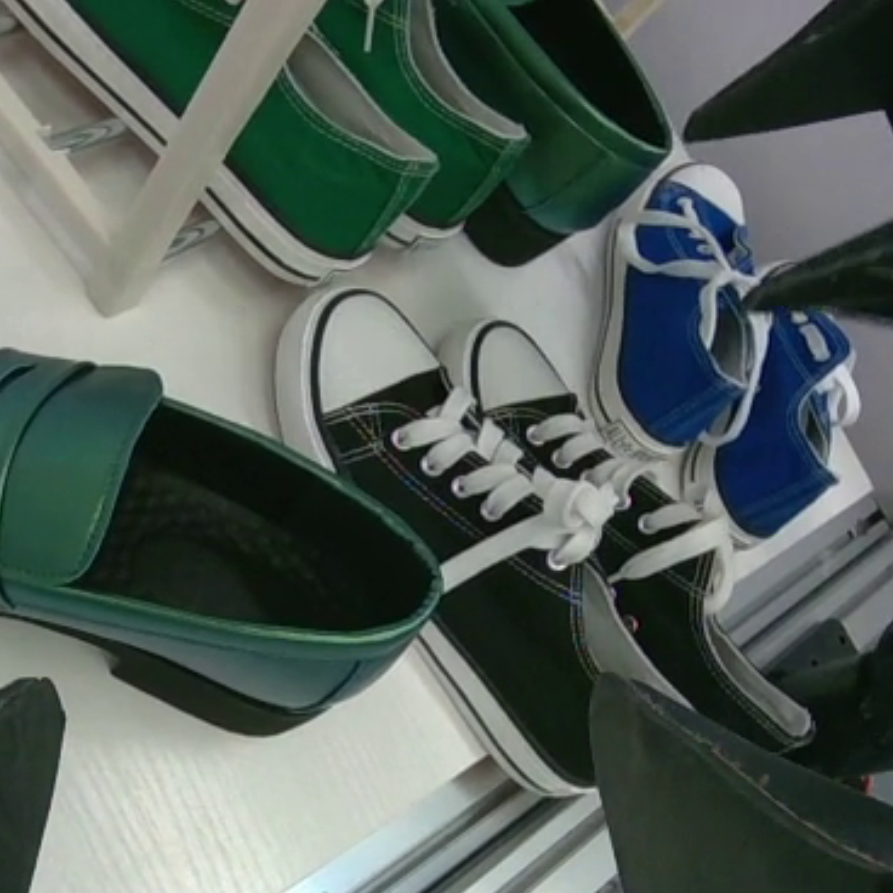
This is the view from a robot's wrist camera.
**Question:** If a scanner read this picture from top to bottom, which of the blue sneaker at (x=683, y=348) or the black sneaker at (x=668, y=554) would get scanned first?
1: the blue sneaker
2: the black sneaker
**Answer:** 1

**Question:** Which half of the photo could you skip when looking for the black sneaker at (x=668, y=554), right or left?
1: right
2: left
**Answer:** 2

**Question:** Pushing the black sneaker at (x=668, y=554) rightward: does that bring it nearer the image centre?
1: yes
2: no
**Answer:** 2

